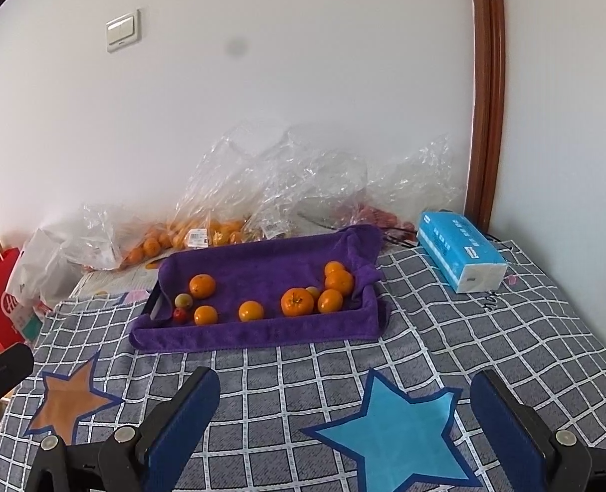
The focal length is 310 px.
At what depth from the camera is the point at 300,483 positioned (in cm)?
20.8

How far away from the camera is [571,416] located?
187 millimetres

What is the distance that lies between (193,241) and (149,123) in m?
0.289

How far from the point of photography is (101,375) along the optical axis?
33.1 cm

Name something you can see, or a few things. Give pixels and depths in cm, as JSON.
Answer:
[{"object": "blue tissue pack", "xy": [462, 255], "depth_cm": 38.4}, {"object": "pale small fruit", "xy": [182, 300], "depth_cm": 42.8}]

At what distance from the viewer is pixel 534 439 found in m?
0.051

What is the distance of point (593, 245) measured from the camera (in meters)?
0.333

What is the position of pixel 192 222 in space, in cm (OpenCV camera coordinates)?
(-22.8, -5.3, 60.7)

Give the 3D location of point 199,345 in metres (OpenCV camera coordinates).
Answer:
(-0.134, 0.121, 0.359)

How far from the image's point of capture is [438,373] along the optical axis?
0.911ft

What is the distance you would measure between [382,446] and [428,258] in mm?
322

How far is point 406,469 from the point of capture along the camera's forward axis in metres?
0.206

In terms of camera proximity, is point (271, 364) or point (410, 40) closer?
point (271, 364)

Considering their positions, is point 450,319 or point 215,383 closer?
point 215,383

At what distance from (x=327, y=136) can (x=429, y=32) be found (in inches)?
13.32

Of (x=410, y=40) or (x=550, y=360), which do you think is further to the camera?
(x=410, y=40)

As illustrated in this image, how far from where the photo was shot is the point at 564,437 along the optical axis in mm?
47

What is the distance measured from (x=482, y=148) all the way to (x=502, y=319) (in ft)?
1.465
